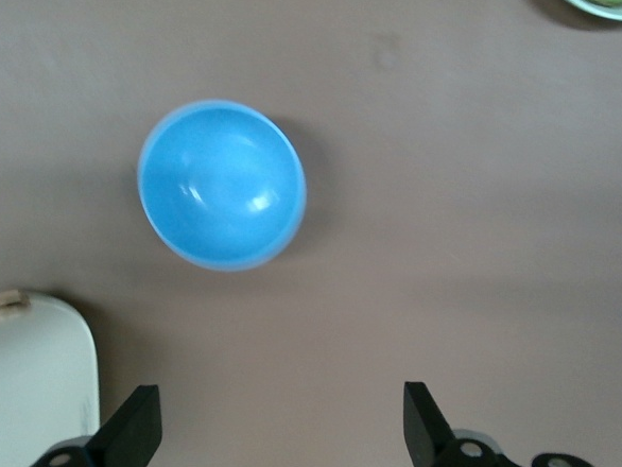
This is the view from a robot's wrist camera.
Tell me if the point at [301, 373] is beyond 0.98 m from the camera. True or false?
false
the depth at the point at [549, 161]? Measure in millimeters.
around 375 mm
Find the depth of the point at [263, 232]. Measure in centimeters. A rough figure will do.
around 37 cm
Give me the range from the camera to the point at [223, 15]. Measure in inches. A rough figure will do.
around 14 in
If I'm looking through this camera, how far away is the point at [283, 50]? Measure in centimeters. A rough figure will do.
around 36 cm
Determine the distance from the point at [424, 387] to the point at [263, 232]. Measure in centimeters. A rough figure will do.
around 25 cm
